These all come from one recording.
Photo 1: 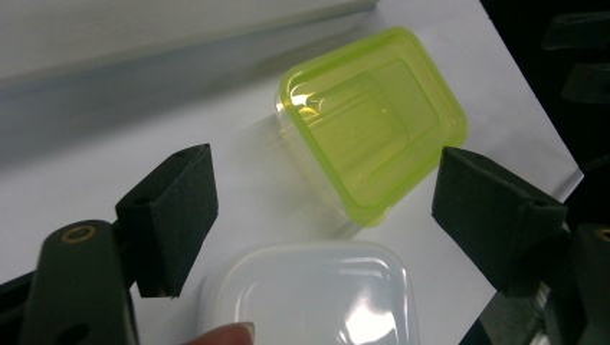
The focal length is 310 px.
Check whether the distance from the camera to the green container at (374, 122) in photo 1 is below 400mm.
yes
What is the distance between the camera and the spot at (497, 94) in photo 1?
386mm
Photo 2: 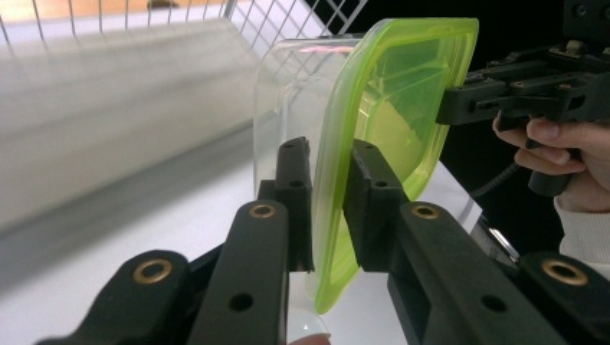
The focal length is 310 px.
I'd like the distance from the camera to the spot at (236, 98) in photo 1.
232mm
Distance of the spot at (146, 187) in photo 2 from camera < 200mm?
no
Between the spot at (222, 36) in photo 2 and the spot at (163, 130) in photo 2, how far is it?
172mm
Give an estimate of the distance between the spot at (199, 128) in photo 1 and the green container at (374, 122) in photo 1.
154mm
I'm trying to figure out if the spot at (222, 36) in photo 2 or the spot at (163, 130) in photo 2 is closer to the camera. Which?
the spot at (163, 130) in photo 2
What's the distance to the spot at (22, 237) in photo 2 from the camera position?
227mm
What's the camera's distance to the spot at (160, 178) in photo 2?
295mm
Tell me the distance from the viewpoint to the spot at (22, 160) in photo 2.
238mm
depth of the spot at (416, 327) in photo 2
69mm
